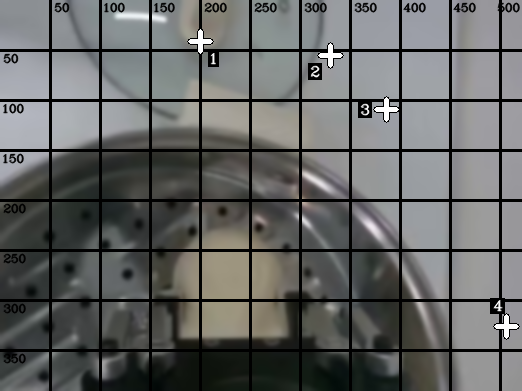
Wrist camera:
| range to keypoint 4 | 21 inches |
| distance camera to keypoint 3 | 21 inches |
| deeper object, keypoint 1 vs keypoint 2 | Keypoint 2 |
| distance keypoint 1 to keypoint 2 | 6 inches |
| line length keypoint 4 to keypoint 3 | 12 inches |
